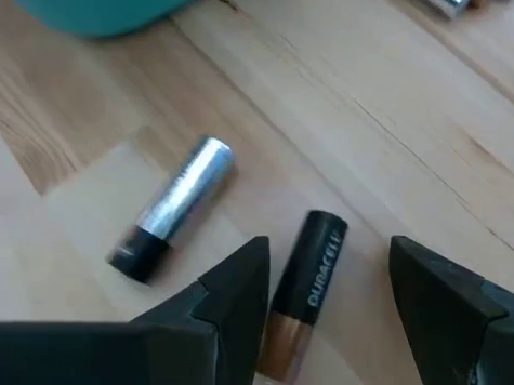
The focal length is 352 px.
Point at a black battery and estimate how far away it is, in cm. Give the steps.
Pixel: (306, 282)
Opposite edges: (278, 287), (321, 302)
Apparent size = sqrt((321 - 278)^2 + (302 - 287)^2) = 46 px
Real size ≈ 1.3 cm
Depth = focal length * real size / apparent size = 352 * 1.3 / 46 = 9.9 cm
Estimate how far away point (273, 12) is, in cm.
14.8
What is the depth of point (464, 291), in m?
0.069
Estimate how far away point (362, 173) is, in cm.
12.3
